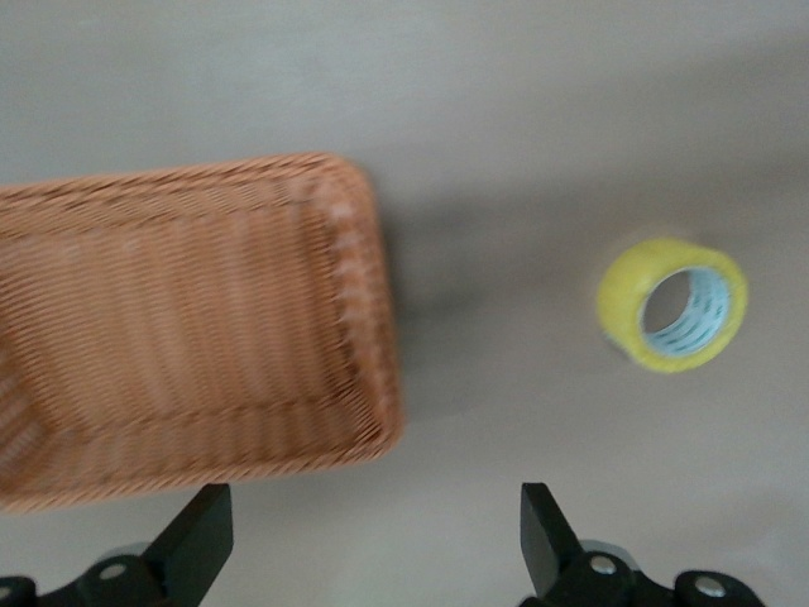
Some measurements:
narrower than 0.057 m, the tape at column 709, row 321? no
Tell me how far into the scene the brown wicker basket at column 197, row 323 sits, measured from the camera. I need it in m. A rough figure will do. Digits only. 0.41
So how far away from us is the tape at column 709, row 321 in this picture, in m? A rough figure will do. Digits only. 0.42
